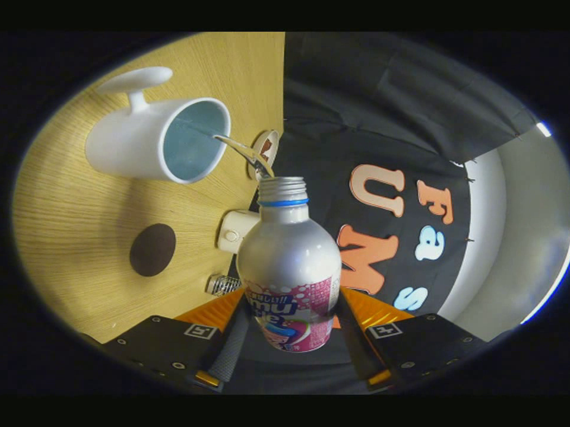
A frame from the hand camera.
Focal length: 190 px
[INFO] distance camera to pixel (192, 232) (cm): 32.4
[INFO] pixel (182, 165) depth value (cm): 12.6
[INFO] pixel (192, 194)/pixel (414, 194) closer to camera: pixel (192, 194)
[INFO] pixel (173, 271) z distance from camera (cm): 28.3
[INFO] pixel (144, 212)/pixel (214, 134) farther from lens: pixel (144, 212)
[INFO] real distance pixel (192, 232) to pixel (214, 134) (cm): 24.9
